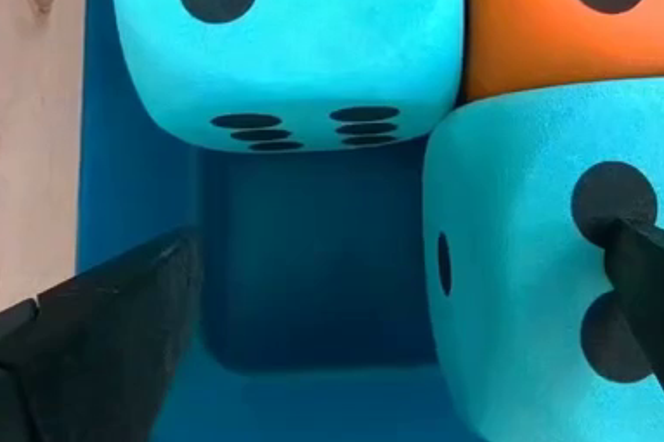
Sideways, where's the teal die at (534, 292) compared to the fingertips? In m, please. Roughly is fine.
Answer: 0.02 m to the right
